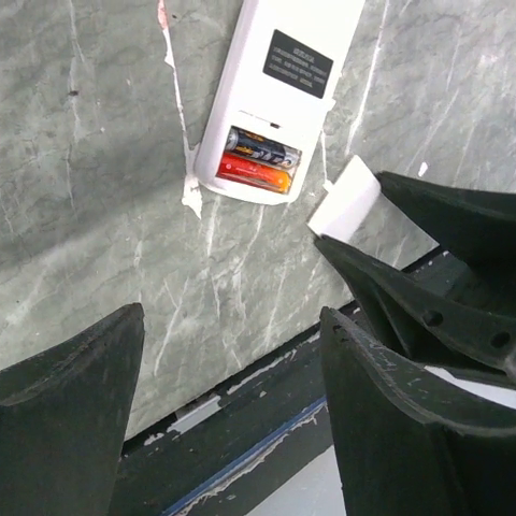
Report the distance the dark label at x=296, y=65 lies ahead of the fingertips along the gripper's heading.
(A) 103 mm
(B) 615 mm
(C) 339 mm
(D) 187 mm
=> (A)
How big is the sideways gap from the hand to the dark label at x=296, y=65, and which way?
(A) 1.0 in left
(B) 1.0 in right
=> (B)
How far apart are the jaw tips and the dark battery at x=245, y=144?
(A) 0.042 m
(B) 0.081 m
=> (B)
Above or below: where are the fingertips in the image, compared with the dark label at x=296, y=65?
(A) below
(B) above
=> (A)
